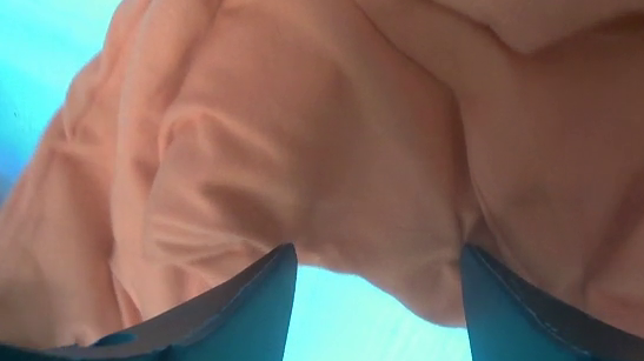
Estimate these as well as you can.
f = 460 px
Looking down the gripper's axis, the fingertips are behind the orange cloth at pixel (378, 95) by 2.3 centimeters.
